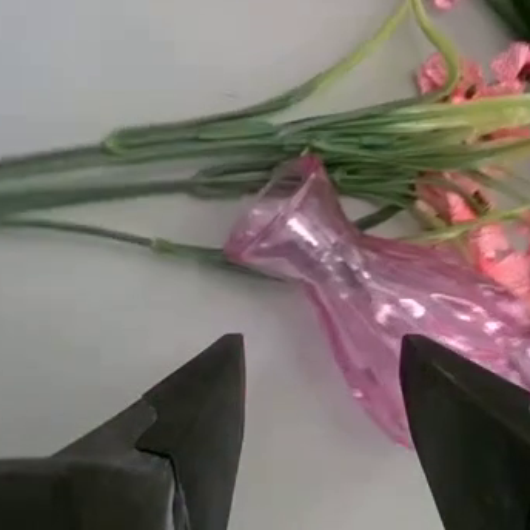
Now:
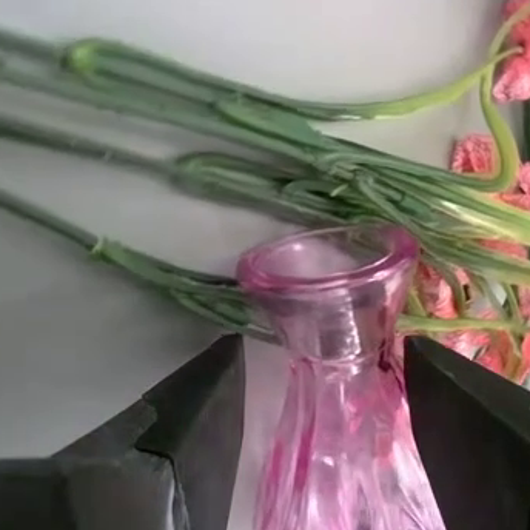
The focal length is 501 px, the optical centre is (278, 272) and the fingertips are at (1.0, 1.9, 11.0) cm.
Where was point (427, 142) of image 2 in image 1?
[391, 80]
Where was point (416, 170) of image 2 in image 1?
[356, 114]
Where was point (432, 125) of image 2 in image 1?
[388, 66]
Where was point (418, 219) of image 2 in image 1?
[391, 148]
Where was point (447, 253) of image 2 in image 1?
[438, 163]
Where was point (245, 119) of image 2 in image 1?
[218, 136]
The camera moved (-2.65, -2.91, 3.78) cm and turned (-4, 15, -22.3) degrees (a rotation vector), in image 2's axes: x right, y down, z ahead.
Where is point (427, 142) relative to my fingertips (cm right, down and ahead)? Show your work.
Match in image 1: (391, 80)
Lens distortion: small
With the camera's turn undone = (391, 80) rotated by (4, -15, 22.3) degrees = (332, 81)
Shift in x = 332 - 427 = -95 px
Pixels from centre = 332 - 278 = 54 px
Depth = (focal length × move right - pixels from centre × move ahead) / shift = (501 × (-2.65) - 54 × 3.78) / (-95) = (-1327.65 - 204.12) / (-95) = -1531.77 / (-95) = 16.1 cm
Right of the camera = (x - centre x) × depth / focal length = (427 - 278) × 16.1 / 501 = 4.8 cm
Down from the camera = (y - centre y) × depth / focal length = (142 - 272) × 16.1 / 501 = -4.2 cm
Offset = (right, down, depth) - fingertips = (4.8, -4.2, 16.1) - (1.0, 1.9, 11.0) = (3.8, -6.1, 5.1) cm
Would the fingertips close on that exact spot? no
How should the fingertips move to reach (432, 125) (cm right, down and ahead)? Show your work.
Match in image 1: (388, 66)
Lens distortion: small
With the camera's turn undone = (388, 66) rotated by (4, -15, 22.3) degrees = (335, 66)
Shift in x = 335 - 432 = -97 px
Pixels from centre = 335 - 278 = 57 px
Depth = (focal length × move right - pixels from centre × move ahead) / shift = (501 × (-2.65) - 57 × 3.78) / (-97) = (-1327.65 - 215.46) / (-97) = -1543.11 / (-97) = 15.9 cm
Right of the camera = (x - centre x) × depth / focal length = (432 - 278) × 15.9 / 501 = 4.9 cm
Down from the camera = (y - centre y) × depth / focal length = (125 - 272) × 15.9 / 501 = -4.7 cm
Offset = (right, down, depth) - fingertips = (4.9, -4.7, 15.9) - (1.0, 1.9, 11.0) = (3.9, -6.6, 4.9) cm
Would the fingertips close on that exact spot? no
